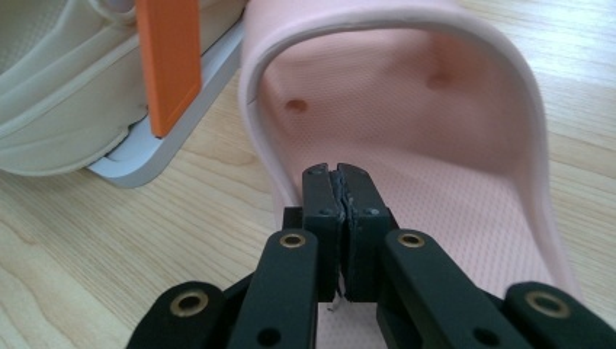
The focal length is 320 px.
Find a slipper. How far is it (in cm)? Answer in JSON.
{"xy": [388, 86], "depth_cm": 16.6}
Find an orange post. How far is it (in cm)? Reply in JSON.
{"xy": [167, 18], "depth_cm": 14.4}
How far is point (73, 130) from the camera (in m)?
0.151
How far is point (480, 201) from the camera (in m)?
0.119
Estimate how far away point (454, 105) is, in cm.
14.0
